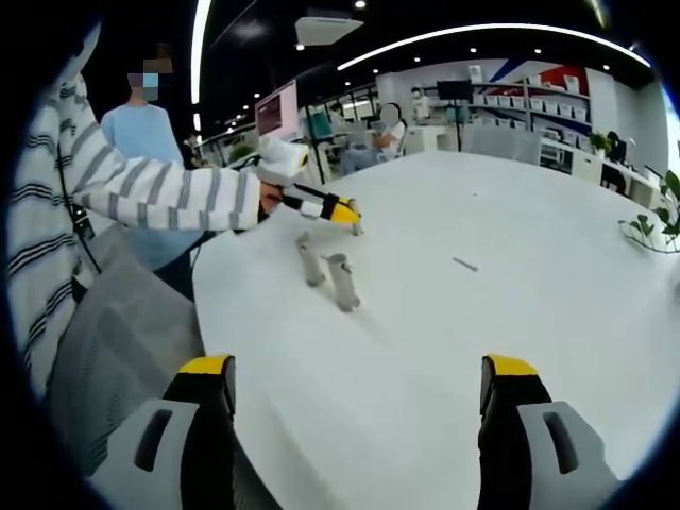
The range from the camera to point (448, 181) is 0.57 meters.
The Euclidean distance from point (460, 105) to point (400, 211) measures 4.07 meters.
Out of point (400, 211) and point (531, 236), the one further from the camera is point (400, 211).
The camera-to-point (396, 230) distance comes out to 0.38 meters.
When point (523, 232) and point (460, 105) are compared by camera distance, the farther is point (460, 105).
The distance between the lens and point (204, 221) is 0.30 meters.
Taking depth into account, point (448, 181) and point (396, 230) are 0.32 meters apart.
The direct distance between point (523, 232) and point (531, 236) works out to 0.02 meters.
